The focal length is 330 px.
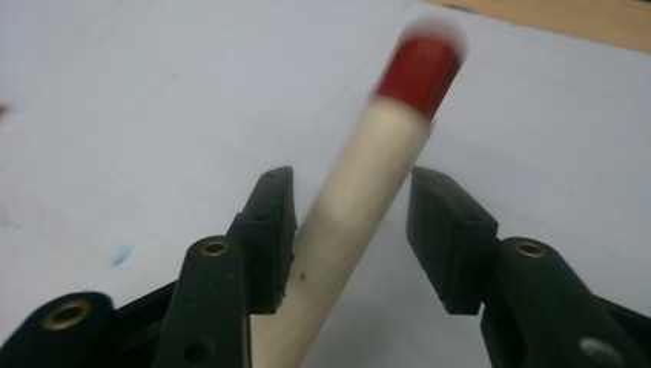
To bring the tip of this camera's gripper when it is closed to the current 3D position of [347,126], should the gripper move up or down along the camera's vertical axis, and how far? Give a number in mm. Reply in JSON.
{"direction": "up", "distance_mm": 45}

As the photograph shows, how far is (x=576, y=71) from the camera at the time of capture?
8.52 inches

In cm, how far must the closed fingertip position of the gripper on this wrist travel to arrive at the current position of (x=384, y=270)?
6.3

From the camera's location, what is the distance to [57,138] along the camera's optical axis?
222mm

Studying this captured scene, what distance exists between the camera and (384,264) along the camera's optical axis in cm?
16.3

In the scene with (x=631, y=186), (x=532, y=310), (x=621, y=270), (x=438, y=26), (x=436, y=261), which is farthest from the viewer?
(x=438, y=26)

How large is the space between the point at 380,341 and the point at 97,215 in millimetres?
168

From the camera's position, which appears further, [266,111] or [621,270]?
[266,111]

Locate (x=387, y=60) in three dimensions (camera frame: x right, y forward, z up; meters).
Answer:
(0.045, 0.234, 0.088)

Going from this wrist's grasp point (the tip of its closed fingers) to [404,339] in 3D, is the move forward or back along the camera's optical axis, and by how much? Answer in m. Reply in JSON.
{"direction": "forward", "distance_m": 0.033}

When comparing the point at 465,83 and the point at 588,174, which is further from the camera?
the point at 465,83

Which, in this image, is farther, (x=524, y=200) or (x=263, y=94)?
(x=263, y=94)

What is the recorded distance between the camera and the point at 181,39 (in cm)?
26.7

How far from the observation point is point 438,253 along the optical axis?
8.5 cm

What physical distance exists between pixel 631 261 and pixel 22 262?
30.8cm

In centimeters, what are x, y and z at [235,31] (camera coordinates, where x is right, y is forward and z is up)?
(-7.1, 26.6, 12.3)

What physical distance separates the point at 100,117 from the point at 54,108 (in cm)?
4.1

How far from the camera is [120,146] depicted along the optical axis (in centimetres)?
21.4

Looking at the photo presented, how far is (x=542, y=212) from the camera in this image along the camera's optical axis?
0.172 meters

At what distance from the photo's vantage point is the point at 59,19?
0.296 m

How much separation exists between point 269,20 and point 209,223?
7.04 inches

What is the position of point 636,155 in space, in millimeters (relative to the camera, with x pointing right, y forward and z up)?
(173, 183, 16)

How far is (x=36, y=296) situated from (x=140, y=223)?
0.059m

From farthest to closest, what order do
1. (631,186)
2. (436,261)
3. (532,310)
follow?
(631,186) → (436,261) → (532,310)

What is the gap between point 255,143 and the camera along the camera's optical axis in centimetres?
20.7

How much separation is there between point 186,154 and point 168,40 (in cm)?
12.2

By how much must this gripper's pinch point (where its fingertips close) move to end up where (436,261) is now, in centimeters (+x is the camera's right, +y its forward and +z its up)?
(2.0, -2.7, -1.1)
